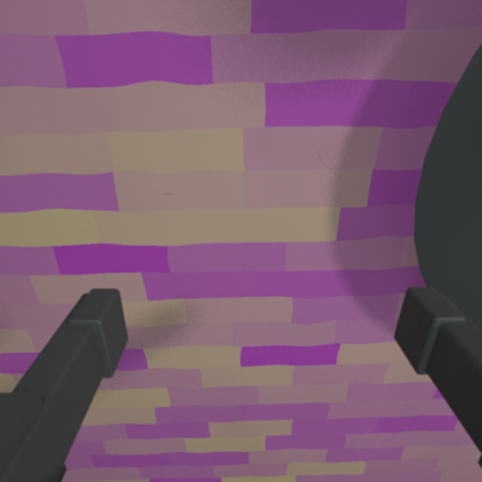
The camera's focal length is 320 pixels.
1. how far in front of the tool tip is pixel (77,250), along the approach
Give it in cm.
6.9 cm
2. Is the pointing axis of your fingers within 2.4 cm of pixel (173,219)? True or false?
false
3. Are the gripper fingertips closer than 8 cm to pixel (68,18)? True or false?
false
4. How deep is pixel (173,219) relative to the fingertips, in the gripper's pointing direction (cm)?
6.8 cm
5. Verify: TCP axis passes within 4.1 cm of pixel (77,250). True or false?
false
